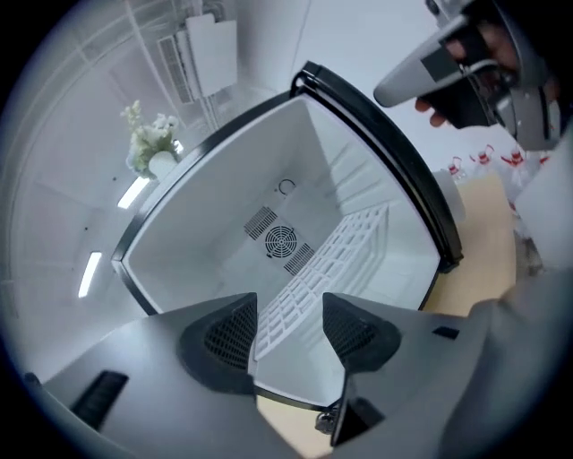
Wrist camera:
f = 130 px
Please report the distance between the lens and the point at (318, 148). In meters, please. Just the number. 0.241
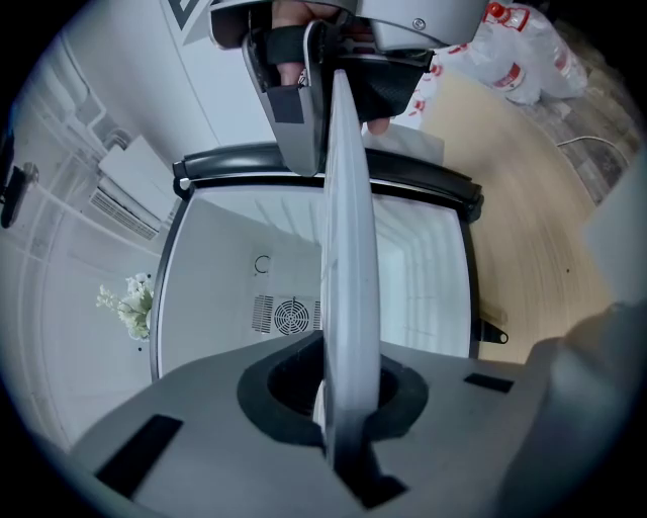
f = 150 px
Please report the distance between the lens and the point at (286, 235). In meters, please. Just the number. 0.310
